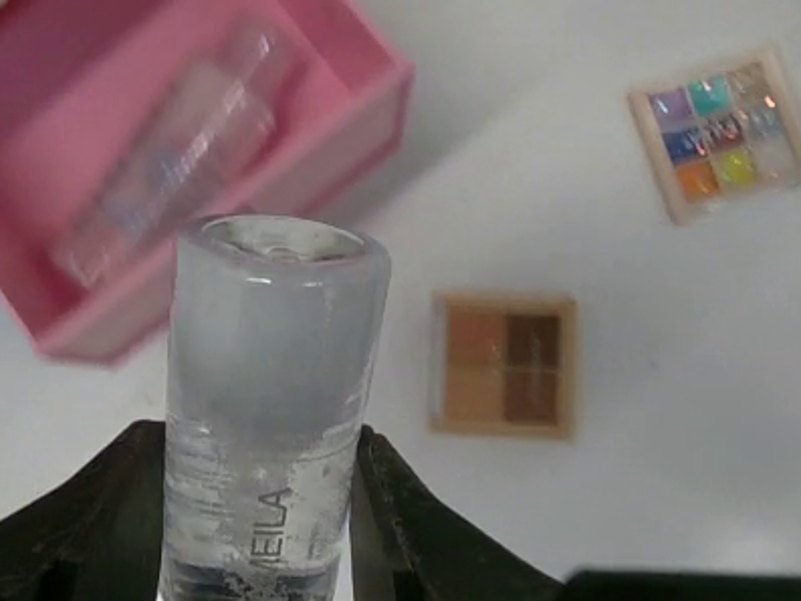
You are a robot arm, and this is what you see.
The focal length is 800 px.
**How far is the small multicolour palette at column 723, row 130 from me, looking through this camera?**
From where the picture was taken, the small multicolour palette at column 723, row 130 is about 383 mm away.

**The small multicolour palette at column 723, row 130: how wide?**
Side to side, the width of the small multicolour palette at column 723, row 130 is about 74 mm.

